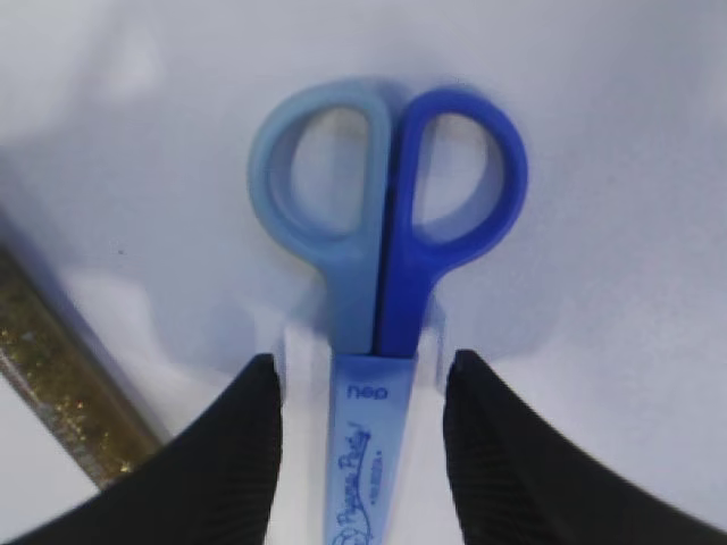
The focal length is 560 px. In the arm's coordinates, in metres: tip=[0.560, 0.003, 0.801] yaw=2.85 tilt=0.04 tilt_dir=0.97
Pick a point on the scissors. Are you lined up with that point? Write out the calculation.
Scissors: at (379, 269)
Spot straight below the gripper: (360, 368)
Gap right in the image ~ 0.004 m
Gap up in the image ~ 0.024 m
Image right, in the arm's axes = (cos(yaw), sin(yaw)) = (cos(2.85), sin(2.85)) = (-0.958, 0.287)
Image up, in the arm's axes = (-sin(yaw), cos(yaw)) = (-0.287, -0.958)
Move = gap right * image right + gap up * image up = 0.004 * (-0.958, 0.287) + 0.024 * (-0.287, -0.958) = (-0.011, -0.022) m
New position = tip + move = (0.560, 0.003) + (-0.011, -0.022) = (0.549, -0.019) m
Distance to move = sqrt((-0.011)**2 + (-0.022)**2) = 0.025 m
Lined up (within 0.02 m)? 0.025 >= 0.02, so no
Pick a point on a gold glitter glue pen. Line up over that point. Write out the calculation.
Gold glitter glue pen: at (47, 363)
Spot straight below the gripper: (360, 368)
Gap right in the image ~ -0.061 m
Gap up in the image ~ 0.007 m
Image right, in the arm's axes = (cos(yaw), sin(yaw)) = (cos(2.85), sin(2.85)) = (-0.958, 0.287)
Image up, in the arm's axes = (-sin(yaw), cos(yaw)) = (-0.287, -0.958)
Move = gap right * image right + gap up * image up = -0.061 * (-0.958, 0.287) + 0.007 * (-0.287, -0.958) = (0.056, -0.024) m
New position = tip + move = (0.560, 0.003) + (0.056, -0.024) = (0.616, -0.021) m
Distance to move = sqrt(0.056**2 + (-0.024)**2) = 0.061 m
Lined up already (within 0.02 m)? 0.061 >= 0.02, so no
